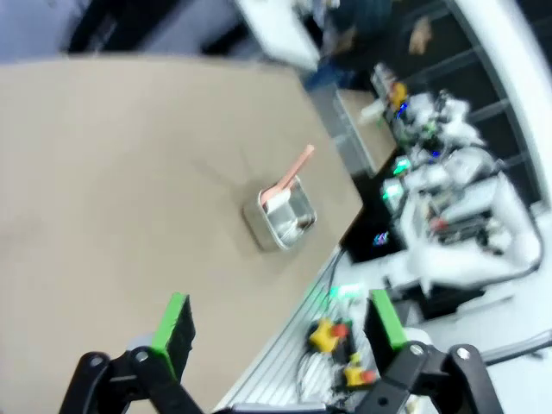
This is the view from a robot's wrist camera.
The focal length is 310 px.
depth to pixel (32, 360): 244 mm.
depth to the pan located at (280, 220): 702 mm.
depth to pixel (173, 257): 453 mm.
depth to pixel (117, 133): 437 mm.
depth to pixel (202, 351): 430 mm.
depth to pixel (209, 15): 2280 mm.
